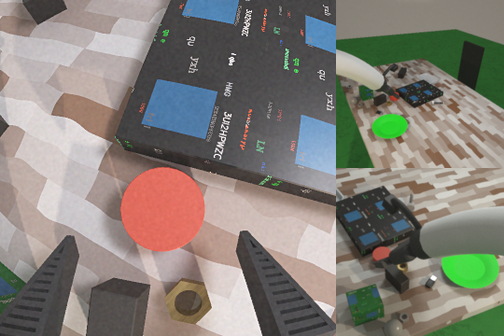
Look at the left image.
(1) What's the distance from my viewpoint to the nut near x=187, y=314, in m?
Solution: Roughly 0.151 meters
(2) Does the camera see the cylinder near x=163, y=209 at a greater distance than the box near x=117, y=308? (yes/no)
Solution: Yes
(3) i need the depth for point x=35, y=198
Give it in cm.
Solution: Roughly 19.0 centimeters
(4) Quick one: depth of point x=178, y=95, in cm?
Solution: Roughly 16.8 centimeters
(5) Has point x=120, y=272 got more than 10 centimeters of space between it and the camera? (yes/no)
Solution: Yes
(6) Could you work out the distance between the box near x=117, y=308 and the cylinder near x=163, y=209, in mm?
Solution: Roughly 60 millimeters
